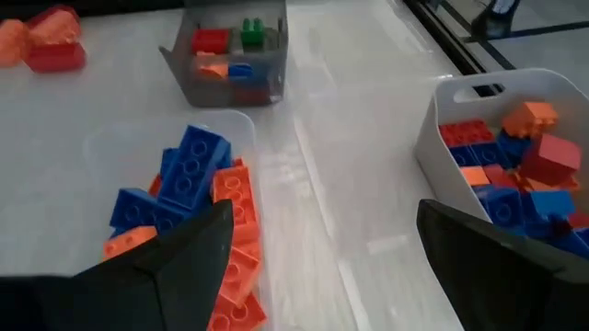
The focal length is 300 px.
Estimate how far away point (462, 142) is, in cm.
31.6
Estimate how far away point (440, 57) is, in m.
0.443
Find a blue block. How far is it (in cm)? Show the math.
Pixel: (203, 147)
Edges: (178, 206), (210, 132)
Size in pixels = √((210 - 178)² + (206 - 132)²) = 81 px
True size ≈ 6.6 cm
Depth = focal length × true size / size in pixels = 300 × 6.6 / 81 = 24.4 cm
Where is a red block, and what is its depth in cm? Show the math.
Pixel: (550, 164)
Edges: (544, 183), (559, 138)
Size in pixels = √((559 - 544)² + (183 - 138)²) = 47 px
True size ≈ 4.2 cm
Depth = focal length × true size / size in pixels = 300 × 4.2 / 47 = 26.8 cm
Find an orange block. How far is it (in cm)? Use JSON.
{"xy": [125, 242], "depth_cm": 21.1}
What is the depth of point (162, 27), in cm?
50.0
